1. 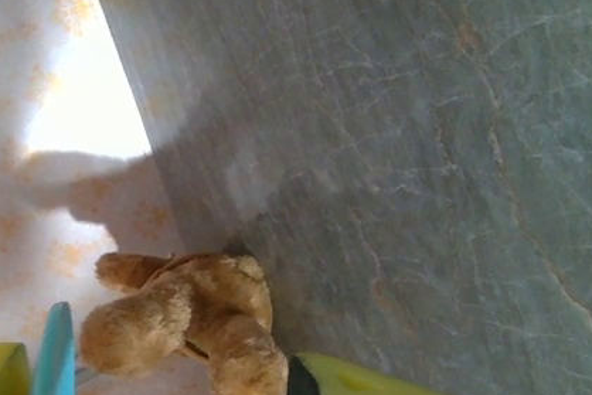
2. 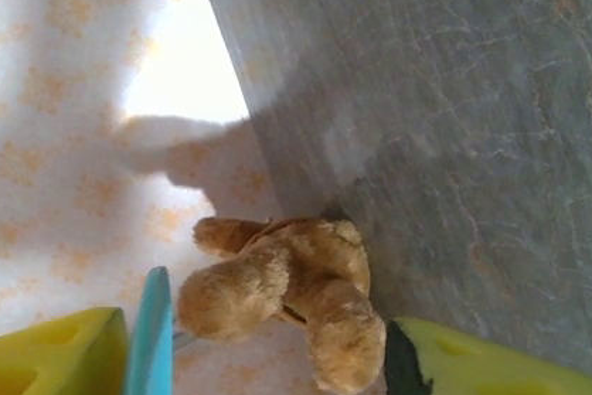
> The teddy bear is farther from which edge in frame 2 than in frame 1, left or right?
left
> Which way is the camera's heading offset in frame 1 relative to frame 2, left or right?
right
